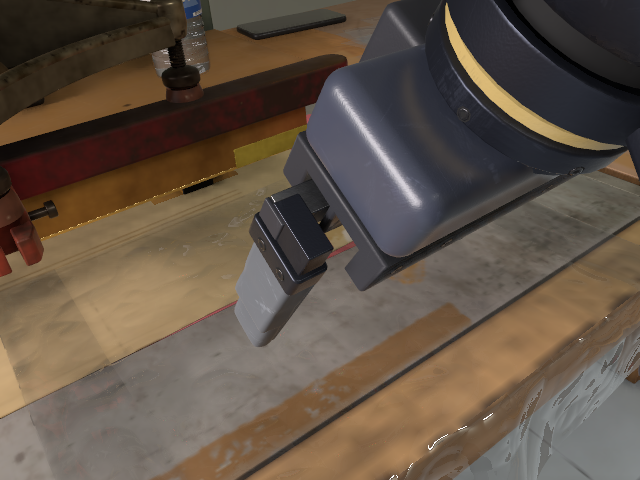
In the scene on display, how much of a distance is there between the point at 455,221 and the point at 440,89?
1.32 inches

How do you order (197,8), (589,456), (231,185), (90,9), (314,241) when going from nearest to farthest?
1. (314,241)
2. (90,9)
3. (231,185)
4. (197,8)
5. (589,456)

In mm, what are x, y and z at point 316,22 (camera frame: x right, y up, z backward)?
(-5, 311, -788)

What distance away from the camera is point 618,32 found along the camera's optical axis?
10.0cm

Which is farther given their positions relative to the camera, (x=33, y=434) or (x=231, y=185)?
(x=231, y=185)

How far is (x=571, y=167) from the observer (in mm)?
136

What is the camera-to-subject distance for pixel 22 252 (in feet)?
0.779

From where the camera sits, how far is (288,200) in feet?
0.517

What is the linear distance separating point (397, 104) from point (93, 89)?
562mm

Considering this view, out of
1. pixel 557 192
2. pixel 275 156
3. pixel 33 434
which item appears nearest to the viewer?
pixel 33 434

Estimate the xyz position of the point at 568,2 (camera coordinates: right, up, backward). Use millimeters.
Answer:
(46, 44, -102)

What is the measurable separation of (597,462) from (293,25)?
93.1 centimetres

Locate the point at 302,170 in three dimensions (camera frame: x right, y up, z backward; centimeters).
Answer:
(-0.5, 2.1, -16.3)

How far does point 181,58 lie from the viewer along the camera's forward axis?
0.327 meters

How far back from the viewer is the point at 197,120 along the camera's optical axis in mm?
334

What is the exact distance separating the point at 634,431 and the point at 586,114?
116.6 cm

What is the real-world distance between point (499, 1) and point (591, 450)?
3.703ft

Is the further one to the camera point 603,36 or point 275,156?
point 275,156

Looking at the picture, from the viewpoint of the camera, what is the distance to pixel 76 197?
1.037 feet

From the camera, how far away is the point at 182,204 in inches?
15.25

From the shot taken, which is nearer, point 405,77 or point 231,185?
point 405,77

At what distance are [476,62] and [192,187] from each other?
301mm

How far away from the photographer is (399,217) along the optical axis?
0.132 meters
